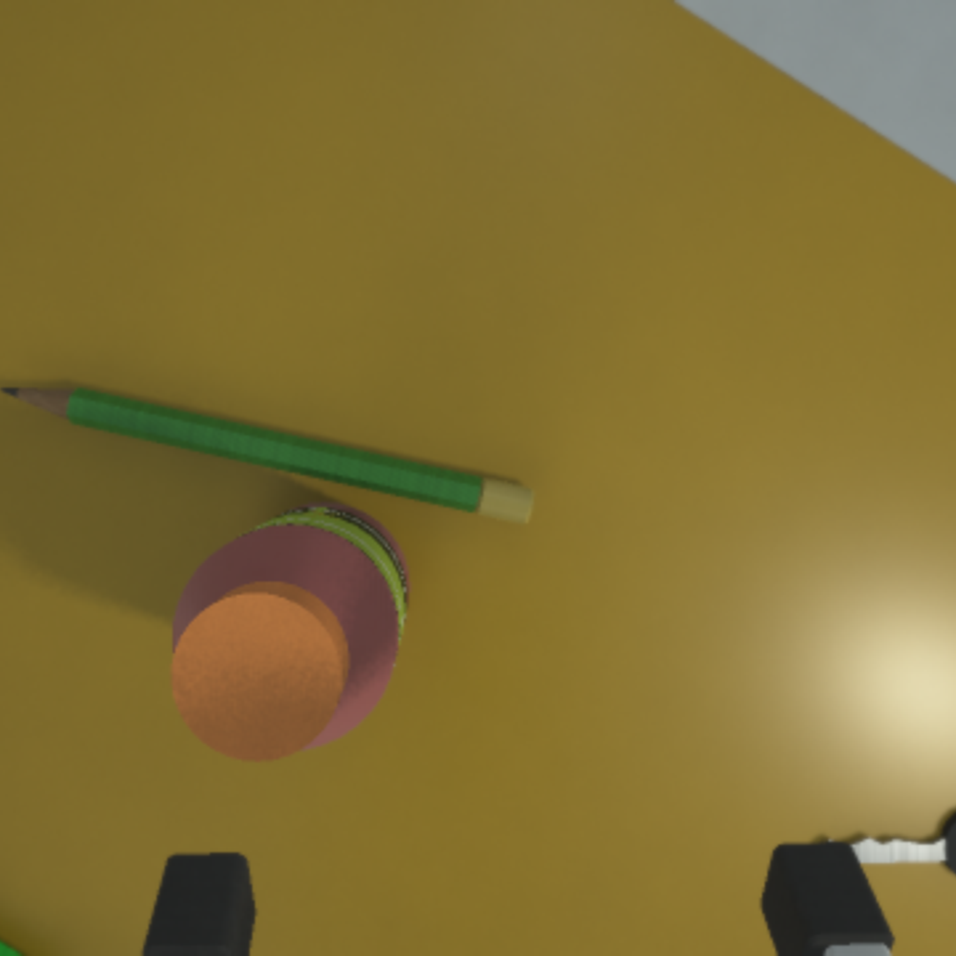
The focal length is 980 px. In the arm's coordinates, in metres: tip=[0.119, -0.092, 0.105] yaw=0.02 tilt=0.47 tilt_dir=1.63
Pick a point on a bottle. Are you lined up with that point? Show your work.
Bottle: at (290, 633)
Where the gripper would land: (480, 654)
Offset right in the picture ≈ -0.035 m
Offset up in the picture ≈ 0.028 m
Picture right, in the arm's axes = (cos(yaw), sin(yaw)) = (cos(0.02), sin(0.02)) = (1.000, 0.020)
Picture up, in the arm's axes = (-sin(yaw), cos(yaw)) = (-0.020, 1.000)
Move = offset right * picture right + offset up * picture up = -0.035 * (1.000, 0.020) + 0.028 * (-0.020, 1.000) = (-0.036, 0.027) m
Goal = tip + move = (0.119, -0.092) + (-0.036, 0.027) = (0.083, -0.065) m
Length of the move = sqrt((-0.036)^2 + 0.027^2) = 0.045 m
Lined up (within 0.02 m)? 0.045 >= 0.02, so no
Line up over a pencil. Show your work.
Pencil: at (285, 452)
Where the gripper would land: (480, 654)
Offset right in the picture ≈ -0.050 m
Offset up in the picture ≈ 0.056 m
Picture right, in the arm's axes = (cos(yaw), sin(yaw)) = (cos(0.02), sin(0.02)) = (1.000, 0.020)
Picture up, in the arm's axes = (-sin(yaw), cos(yaw)) = (-0.020, 1.000)
Move = offset right * picture right + offset up * picture up = -0.050 * (1.000, 0.020) + 0.056 * (-0.020, 1.000) = (-0.051, 0.055) m
Goal = tip + move = (0.119, -0.092) + (-0.051, 0.055) = (0.068, -0.037) m
Length of the move = sqrt((-0.051)^2 + 0.055^2) = 0.075 m
Lined up before moving (within 0.02 m)? 0.075 >= 0.02, so no
